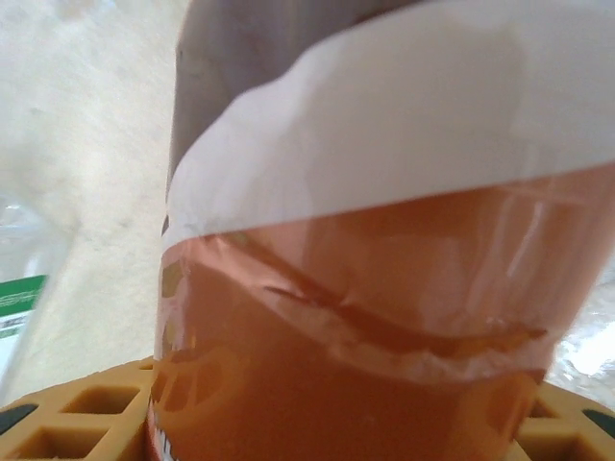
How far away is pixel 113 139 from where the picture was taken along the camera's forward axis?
14.3 cm

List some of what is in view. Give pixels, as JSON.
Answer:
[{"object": "brown-orange bottle", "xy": [365, 288]}]

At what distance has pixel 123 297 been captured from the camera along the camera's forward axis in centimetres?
14.6

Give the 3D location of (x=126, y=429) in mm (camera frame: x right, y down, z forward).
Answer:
(-28, 31, 58)

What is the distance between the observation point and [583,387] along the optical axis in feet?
0.343

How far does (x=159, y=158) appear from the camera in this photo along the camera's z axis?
13.8 centimetres

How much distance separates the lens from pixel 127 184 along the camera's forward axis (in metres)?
0.143

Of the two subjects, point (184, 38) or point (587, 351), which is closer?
point (587, 351)

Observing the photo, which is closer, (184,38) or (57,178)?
(184,38)

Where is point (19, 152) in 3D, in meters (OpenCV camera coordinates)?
(-0.119, -0.032, 0.157)

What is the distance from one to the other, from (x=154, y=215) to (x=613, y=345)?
5.89 inches

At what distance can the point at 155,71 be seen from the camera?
13.7 centimetres

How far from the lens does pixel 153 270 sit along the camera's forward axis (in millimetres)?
141

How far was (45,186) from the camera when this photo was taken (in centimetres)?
15.4

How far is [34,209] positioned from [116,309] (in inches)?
2.22

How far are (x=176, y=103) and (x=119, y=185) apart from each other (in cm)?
3.9

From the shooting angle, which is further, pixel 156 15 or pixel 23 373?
pixel 23 373
